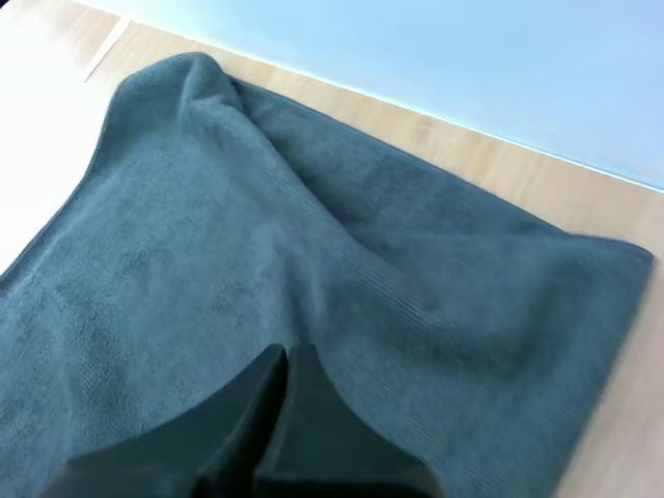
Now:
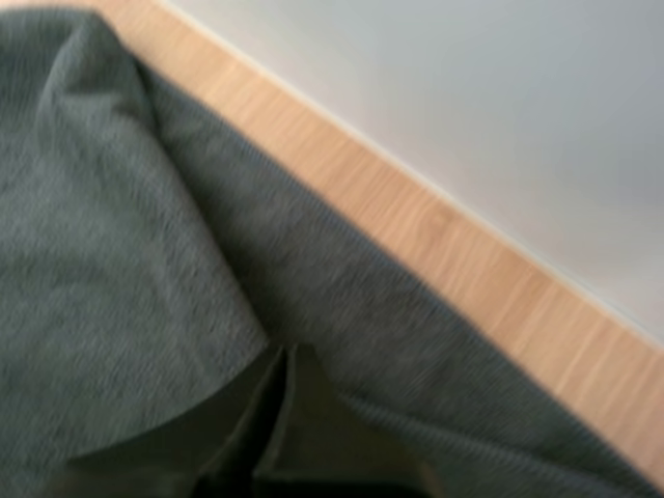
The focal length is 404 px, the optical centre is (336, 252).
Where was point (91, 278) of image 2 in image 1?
[226, 202]
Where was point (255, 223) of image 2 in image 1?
[316, 151]
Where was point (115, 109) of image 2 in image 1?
[221, 102]
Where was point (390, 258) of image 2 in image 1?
[399, 152]
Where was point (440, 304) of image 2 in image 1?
[433, 170]
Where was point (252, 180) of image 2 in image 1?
[310, 128]
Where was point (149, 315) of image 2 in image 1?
[263, 214]
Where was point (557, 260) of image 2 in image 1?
[501, 129]
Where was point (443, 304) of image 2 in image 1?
[435, 170]
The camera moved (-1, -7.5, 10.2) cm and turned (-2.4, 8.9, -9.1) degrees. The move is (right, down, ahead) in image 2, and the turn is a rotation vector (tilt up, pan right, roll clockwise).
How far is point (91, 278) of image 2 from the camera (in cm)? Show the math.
Same point in image 1: (226, 202)
Lens distortion: small
Corrected for the turn = (226, 202) rotated by (2.4, -8.9, 9.1) degrees = (166, 158)
Shift in y = 158 - 278 = -120 px
Pixels from centre = 158 - 252 = -94 px
Depth = (focal length · move down - pixels from centre · move ahead) / shift = (404 · (-7.5) - (-94) · 10.2) / (-120) = (-3030 - (-958.8)) / (-120) = -2071.2 / (-120) = 17.3 cm
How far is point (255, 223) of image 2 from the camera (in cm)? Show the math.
Same point in image 1: (316, 151)
Lens distortion: small
Corrected for the turn = (316, 151) rotated by (2.4, -8.9, 9.1) degrees = (270, 124)
Shift in y = 124 - 223 = -99 px
Pixels from centre = 124 - 252 = -128 px
Depth = (focal length · move down - pixels from centre · move ahead) / shift = (404 · (-7.5) - (-128) · 10.2) / (-99) = (-3030 - (-1305.6)) / (-99) = -1724.4 / (-99) = 17.4 cm
